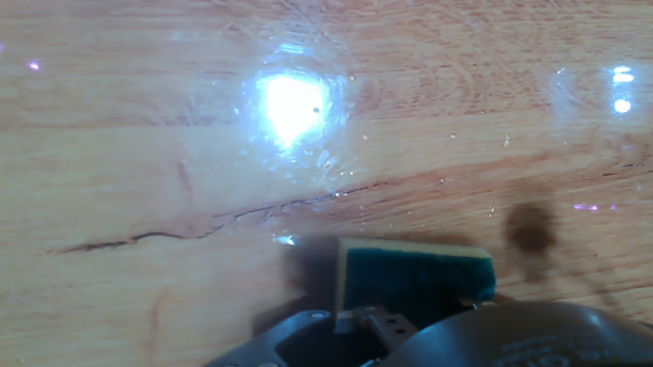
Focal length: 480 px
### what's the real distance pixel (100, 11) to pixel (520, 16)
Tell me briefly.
20.8 centimetres or so.

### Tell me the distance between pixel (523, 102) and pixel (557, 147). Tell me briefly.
Just about 3.0 centimetres.

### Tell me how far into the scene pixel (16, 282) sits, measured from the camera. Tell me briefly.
23.4 centimetres.

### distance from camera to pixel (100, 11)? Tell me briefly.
23.5 centimetres.

